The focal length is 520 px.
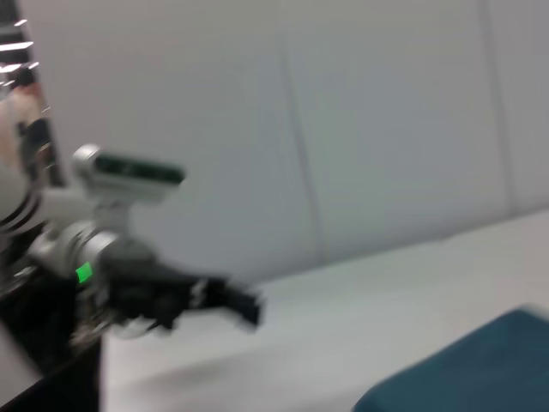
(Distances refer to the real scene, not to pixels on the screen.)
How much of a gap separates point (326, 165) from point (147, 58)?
0.365m

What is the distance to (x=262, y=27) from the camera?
93.2 cm

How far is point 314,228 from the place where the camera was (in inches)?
38.00

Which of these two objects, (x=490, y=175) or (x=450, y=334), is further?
(x=490, y=175)

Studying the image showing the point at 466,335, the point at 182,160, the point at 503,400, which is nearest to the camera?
the point at 503,400

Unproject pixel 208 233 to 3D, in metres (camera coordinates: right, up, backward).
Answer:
(-0.125, -0.044, -0.918)

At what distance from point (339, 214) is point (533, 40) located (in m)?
0.528

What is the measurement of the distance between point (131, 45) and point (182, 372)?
56.6 cm

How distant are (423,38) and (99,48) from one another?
0.588 m

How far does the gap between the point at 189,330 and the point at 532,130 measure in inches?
30.82

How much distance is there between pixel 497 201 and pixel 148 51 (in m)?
0.715

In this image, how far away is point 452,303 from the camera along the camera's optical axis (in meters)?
0.632

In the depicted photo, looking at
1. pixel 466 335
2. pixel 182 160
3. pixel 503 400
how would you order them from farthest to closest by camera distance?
pixel 182 160, pixel 466 335, pixel 503 400

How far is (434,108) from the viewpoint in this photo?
3.293 ft

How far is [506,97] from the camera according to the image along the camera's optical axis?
40.73 inches

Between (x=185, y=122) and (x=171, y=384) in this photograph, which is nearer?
(x=171, y=384)

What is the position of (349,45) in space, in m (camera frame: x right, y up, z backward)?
(0.129, 0.300, -0.966)

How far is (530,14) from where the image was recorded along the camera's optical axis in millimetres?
1041

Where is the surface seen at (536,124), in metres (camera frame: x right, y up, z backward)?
(0.514, 0.166, -1.050)

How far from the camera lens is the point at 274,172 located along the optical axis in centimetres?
94.5

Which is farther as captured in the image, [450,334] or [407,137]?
[407,137]

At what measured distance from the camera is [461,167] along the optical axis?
1.020m

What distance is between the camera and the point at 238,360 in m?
0.579
